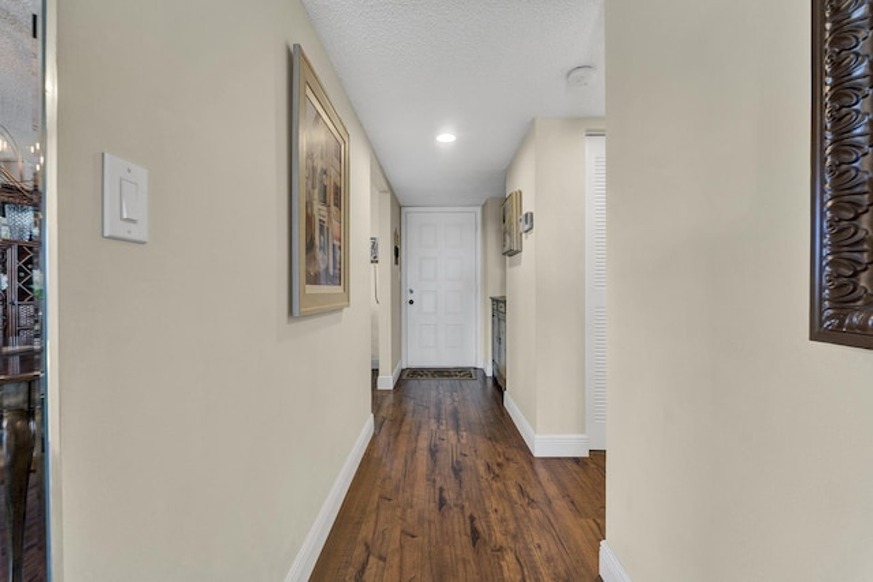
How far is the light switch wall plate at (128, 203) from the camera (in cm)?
68.6
